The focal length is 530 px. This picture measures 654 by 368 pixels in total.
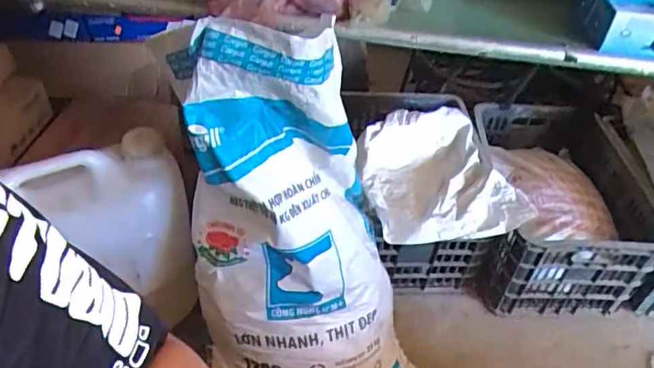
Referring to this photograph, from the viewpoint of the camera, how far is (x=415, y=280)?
1.269 m

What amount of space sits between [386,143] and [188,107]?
1.683ft

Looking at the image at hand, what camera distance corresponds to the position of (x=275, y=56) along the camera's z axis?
2.092 ft

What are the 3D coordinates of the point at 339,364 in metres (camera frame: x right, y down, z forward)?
(0.021, 0.308, 0.922)

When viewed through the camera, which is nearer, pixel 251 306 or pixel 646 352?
pixel 251 306

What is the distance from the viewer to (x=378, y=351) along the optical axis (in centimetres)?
97.1

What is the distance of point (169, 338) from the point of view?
1.271 ft

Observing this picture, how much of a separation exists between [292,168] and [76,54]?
2.615 feet

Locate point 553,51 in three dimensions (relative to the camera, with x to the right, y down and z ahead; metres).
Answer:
(0.377, -0.220, 0.861)

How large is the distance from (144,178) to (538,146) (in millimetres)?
1075

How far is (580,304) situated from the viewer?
1238 mm

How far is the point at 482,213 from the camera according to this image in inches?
41.15

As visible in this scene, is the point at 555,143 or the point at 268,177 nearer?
the point at 268,177

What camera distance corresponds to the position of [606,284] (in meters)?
1.183

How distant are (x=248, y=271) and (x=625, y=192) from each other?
988 millimetres

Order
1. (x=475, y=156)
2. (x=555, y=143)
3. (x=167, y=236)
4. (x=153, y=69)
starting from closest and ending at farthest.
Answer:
(x=167, y=236), (x=475, y=156), (x=153, y=69), (x=555, y=143)

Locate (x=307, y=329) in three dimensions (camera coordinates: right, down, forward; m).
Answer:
(-0.032, 0.241, 0.891)

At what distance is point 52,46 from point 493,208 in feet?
3.574

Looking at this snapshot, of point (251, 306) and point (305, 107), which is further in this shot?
point (251, 306)

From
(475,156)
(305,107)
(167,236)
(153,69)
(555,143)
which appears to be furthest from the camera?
(555,143)

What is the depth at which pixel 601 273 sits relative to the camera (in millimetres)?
1155

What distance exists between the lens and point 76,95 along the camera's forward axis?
1.289m

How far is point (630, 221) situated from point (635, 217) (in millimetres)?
23
